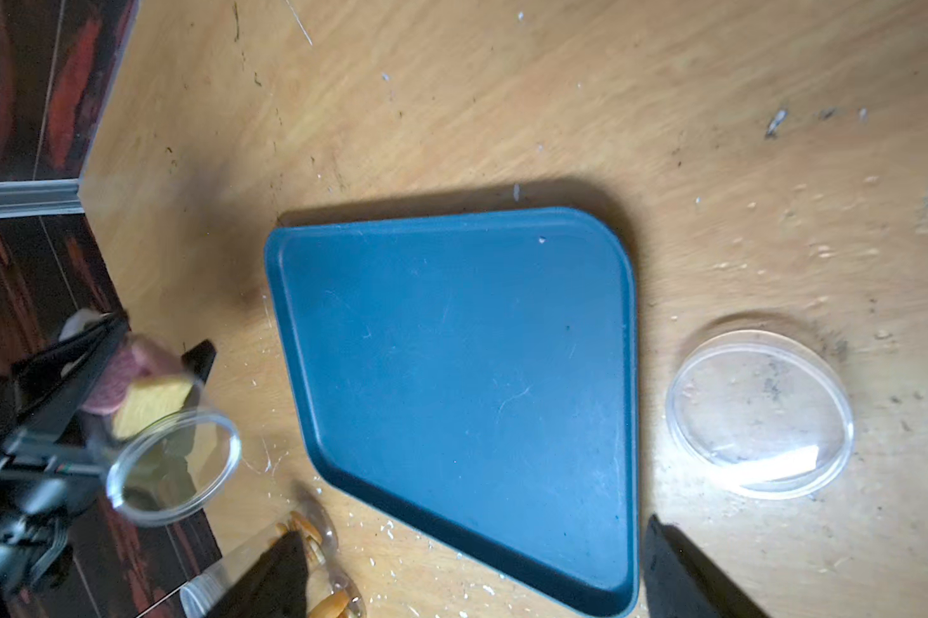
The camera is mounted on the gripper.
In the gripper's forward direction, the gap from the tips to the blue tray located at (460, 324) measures seventeen centimetres.
